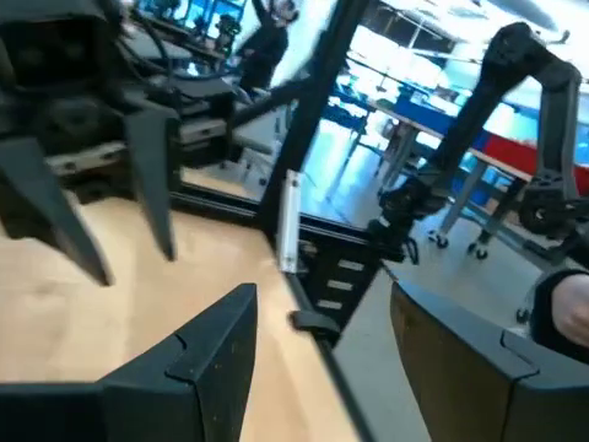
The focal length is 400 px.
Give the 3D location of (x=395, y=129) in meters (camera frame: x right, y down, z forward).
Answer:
(1.262, -1.143, 5.014)

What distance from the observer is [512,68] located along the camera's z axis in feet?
1.940

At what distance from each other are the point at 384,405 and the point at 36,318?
1.632 metres

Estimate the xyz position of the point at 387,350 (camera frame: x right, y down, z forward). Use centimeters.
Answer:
(47.6, 66.8, 205.1)

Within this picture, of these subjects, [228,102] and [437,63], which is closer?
[228,102]

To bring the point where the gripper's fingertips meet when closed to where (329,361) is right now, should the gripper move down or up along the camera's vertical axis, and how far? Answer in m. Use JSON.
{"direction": "down", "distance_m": 0.121}

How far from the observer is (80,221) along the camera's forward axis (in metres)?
0.175

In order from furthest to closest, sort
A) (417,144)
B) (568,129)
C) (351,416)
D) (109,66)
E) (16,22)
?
1. (417,144)
2. (568,129)
3. (351,416)
4. (109,66)
5. (16,22)

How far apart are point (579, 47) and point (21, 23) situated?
598.3cm

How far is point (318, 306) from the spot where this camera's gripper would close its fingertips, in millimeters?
609

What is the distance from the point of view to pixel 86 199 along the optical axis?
0.754 ft

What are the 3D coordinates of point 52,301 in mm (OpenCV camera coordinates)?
(-202, 67, 323)

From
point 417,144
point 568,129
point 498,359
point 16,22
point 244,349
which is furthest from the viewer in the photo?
point 417,144

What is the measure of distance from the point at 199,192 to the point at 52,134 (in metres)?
0.414

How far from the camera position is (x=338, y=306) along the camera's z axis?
2.353 ft

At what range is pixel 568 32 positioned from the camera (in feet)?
15.270

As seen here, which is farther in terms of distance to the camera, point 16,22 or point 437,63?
point 437,63

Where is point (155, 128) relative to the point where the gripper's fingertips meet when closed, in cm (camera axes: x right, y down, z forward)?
(-8.1, -6.9, 9.8)

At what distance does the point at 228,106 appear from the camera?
250mm

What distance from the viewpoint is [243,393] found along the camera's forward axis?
8.7 centimetres

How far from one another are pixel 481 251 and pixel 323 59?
3.852 metres

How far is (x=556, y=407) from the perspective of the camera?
50mm

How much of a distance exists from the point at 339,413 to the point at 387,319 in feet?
6.929

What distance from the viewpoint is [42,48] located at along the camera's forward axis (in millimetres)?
185

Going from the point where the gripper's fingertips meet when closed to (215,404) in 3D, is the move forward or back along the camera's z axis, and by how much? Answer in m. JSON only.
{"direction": "back", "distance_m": 0.043}

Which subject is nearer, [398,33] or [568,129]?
[568,129]

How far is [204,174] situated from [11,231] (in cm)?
53.4
